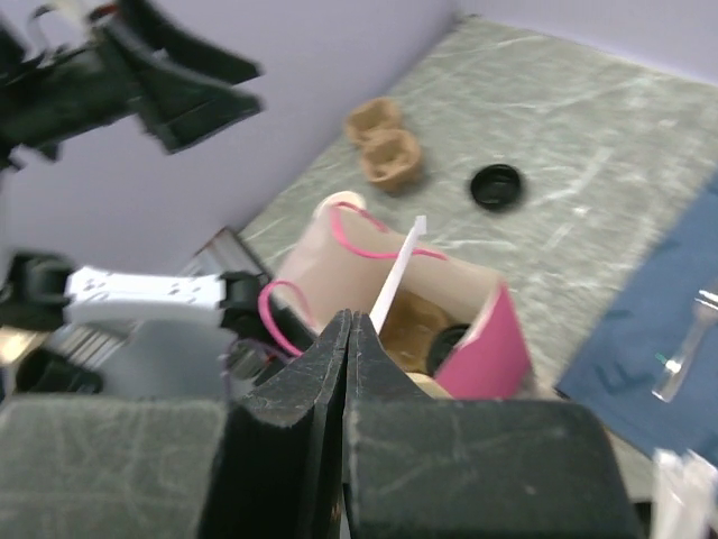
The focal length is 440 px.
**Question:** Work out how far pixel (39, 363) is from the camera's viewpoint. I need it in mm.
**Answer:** 783

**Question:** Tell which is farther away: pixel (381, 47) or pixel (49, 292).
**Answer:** pixel (381, 47)

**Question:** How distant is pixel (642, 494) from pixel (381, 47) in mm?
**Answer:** 896

